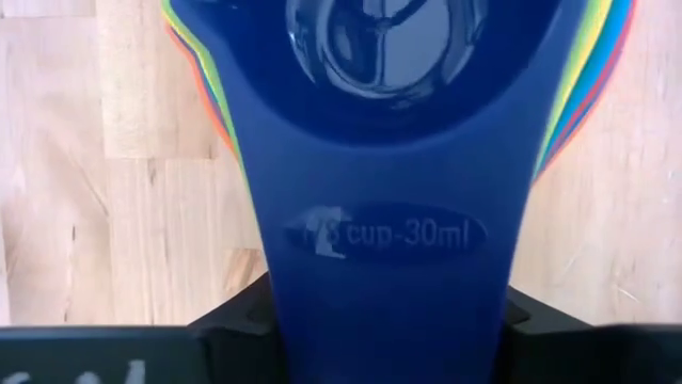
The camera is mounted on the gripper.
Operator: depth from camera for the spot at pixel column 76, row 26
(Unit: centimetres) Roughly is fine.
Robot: Around 13 centimetres.
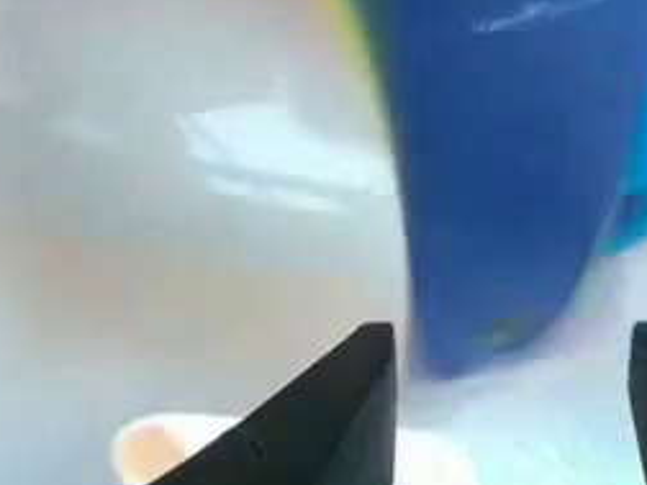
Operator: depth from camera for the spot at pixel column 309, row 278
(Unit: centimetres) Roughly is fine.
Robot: Around 18 centimetres.
